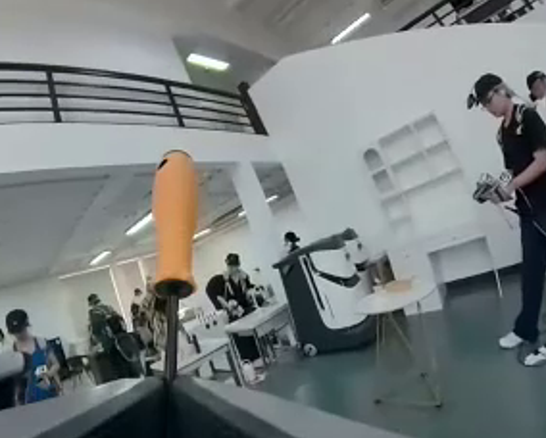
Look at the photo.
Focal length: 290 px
<question>Say how far the orange handle seen at (172, 221) is from the spot at pixel (39, 210).</question>
<answer>The 3D distance between the orange handle seen at (172, 221) and the spot at pixel (39, 210) comes to 11.7 feet.</answer>
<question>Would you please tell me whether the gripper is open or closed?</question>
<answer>The gripper looks closed, with its jaws together around the metal shaft of a tool.</answer>
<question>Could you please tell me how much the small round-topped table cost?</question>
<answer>I'm sorry, but I can't tell the table's price from a photo.</answer>
<question>Looking at this photo, what's the depth of the spot at pixel (72, 206)?</question>
<answer>The z-distance from the camera to the spot at pixel (72, 206) is 9.6 feet.</answer>
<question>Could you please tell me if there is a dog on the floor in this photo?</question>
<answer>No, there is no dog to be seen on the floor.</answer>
<question>From the camera, how far is the orange handle seen at (172, 221)?</question>
<answer>Along the camera's viewing axis, the orange handle seen at (172, 221) is 0.4 feet out.</answer>
